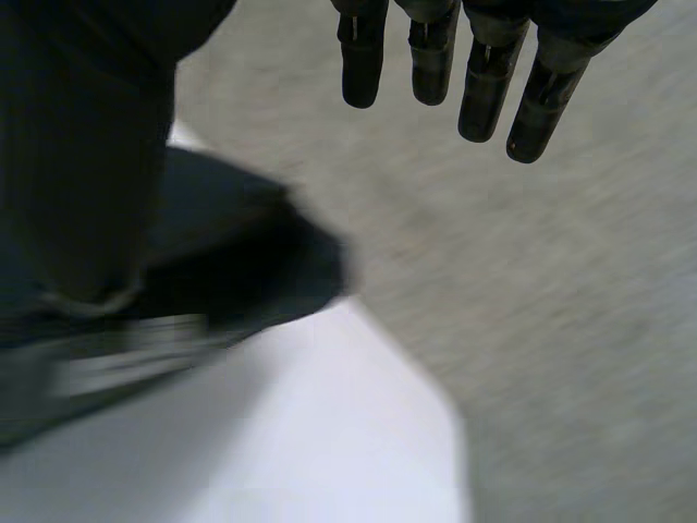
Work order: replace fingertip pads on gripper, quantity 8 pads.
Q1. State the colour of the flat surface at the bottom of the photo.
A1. The flat surface at the bottom is white.

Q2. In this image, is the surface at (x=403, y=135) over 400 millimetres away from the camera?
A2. yes

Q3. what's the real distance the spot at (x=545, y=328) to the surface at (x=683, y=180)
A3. 248 millimetres

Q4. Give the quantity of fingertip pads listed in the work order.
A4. The work order lists 8 pads.

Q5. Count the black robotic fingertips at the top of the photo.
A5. Four fingertips.

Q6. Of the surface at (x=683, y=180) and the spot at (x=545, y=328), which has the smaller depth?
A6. the surface at (x=683, y=180)

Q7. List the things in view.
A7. In view are black robotic fingers, a blurry dark object, a white flat surface and a greyish-beige background.

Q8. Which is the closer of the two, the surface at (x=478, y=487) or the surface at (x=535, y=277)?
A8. Looks like the surface at (x=535, y=277).

